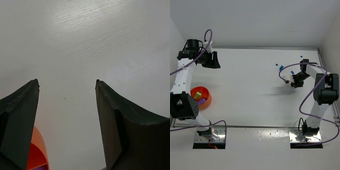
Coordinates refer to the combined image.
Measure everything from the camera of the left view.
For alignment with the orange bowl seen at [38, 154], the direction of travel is left.
